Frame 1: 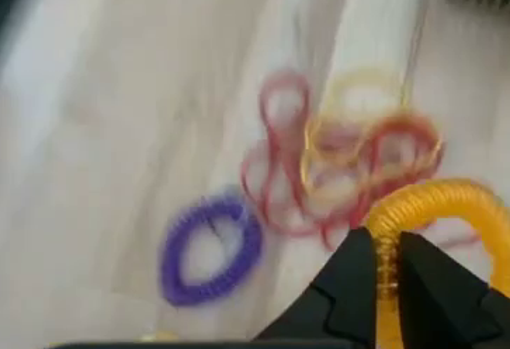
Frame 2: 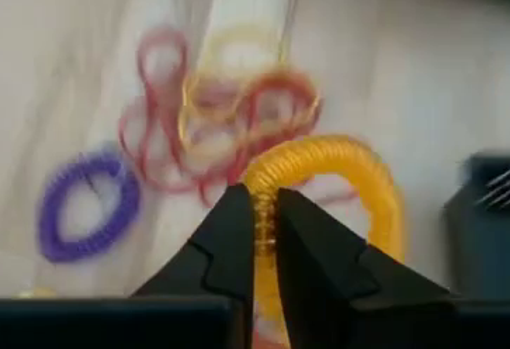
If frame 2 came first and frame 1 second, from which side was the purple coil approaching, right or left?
Left

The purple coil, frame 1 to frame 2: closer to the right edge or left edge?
Left edge

